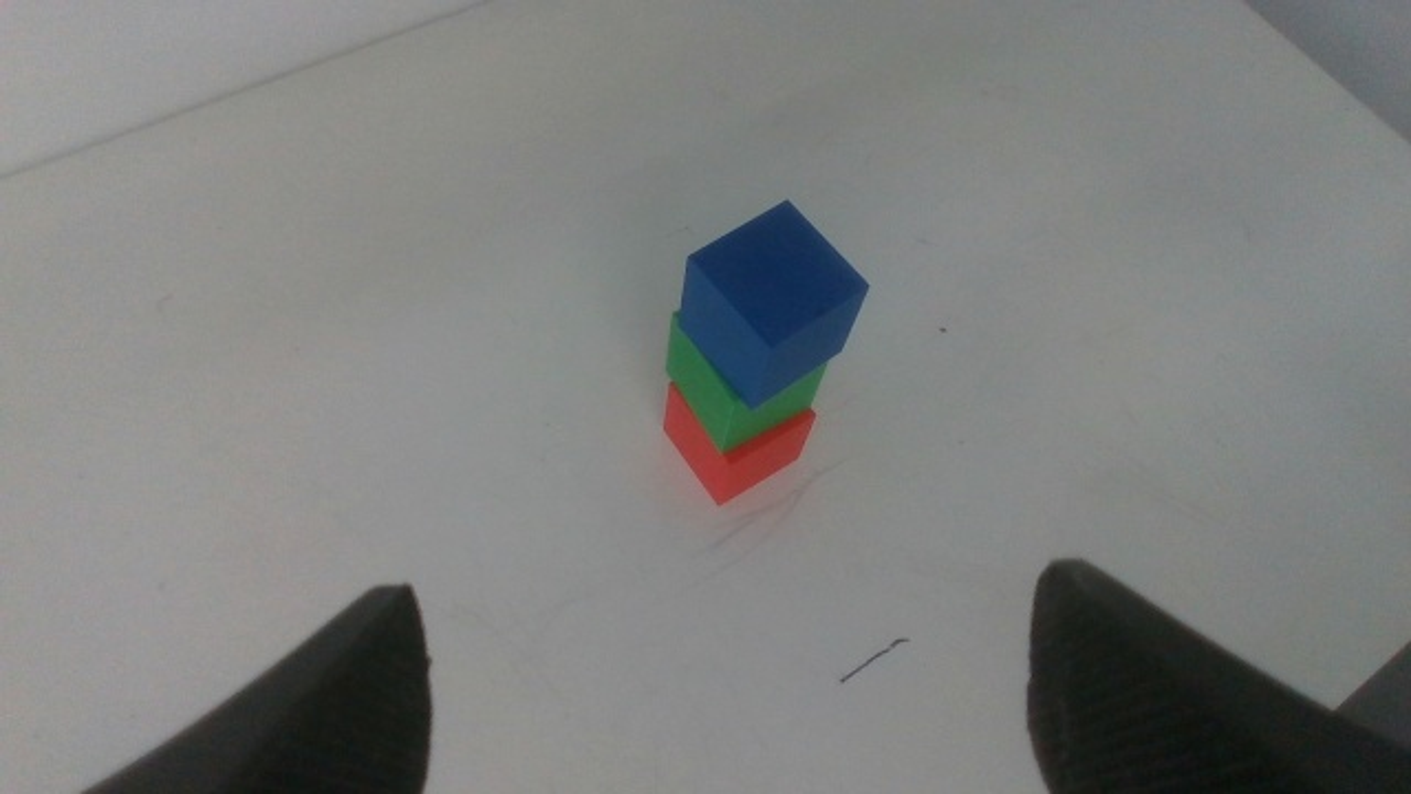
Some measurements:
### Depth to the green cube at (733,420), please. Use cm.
The depth is 41.6 cm.

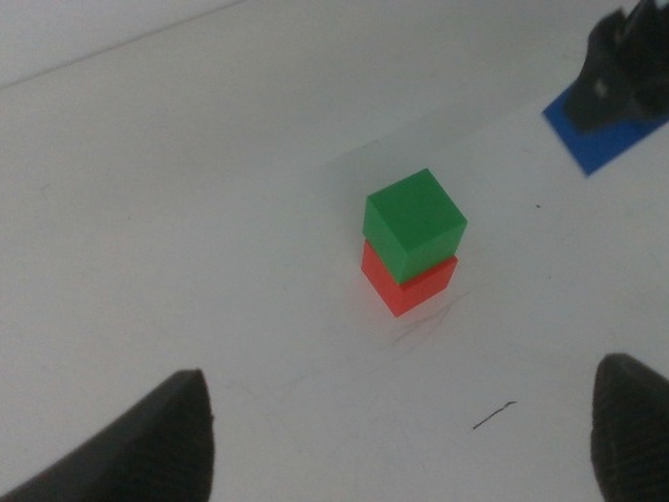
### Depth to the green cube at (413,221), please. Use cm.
The depth is 41.1 cm.

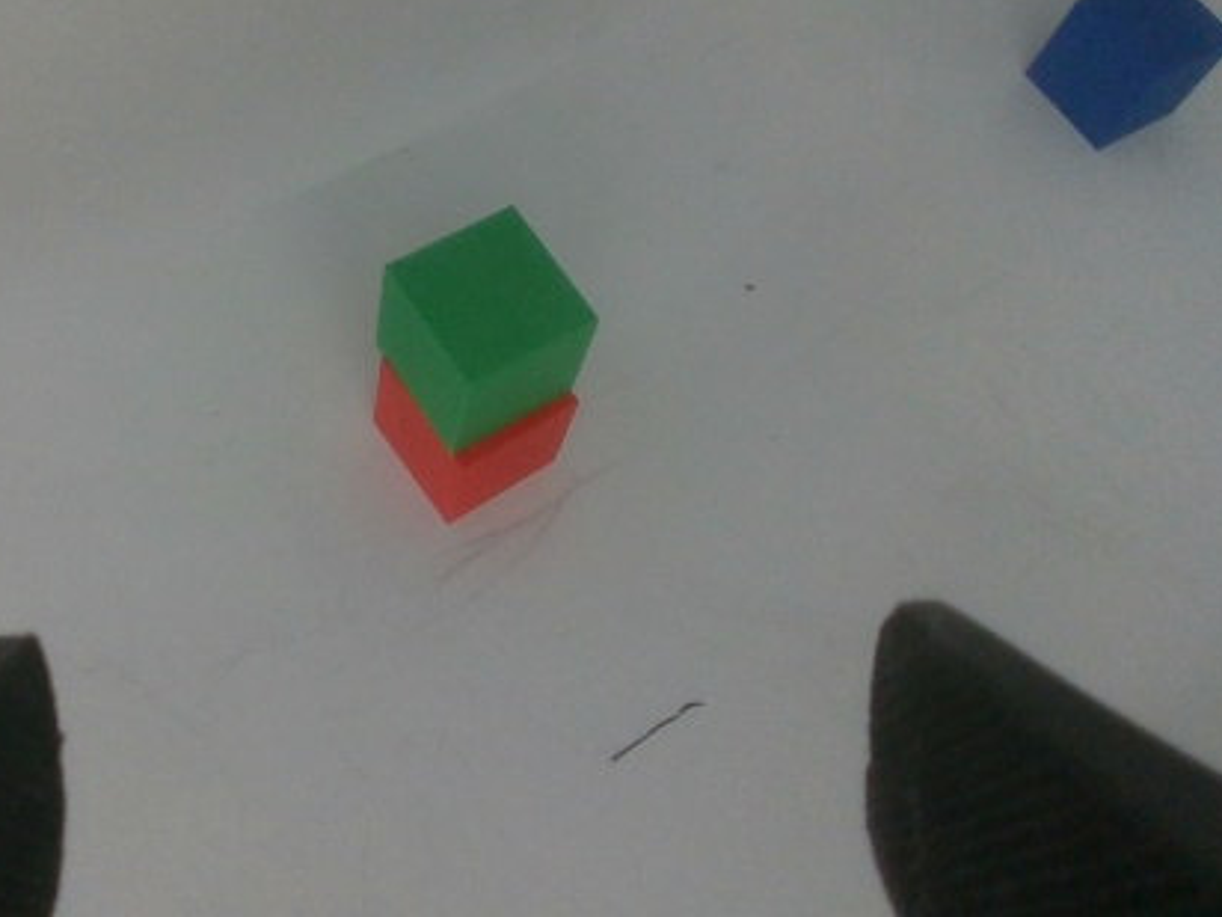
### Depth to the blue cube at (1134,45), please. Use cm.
The depth is 56.8 cm.

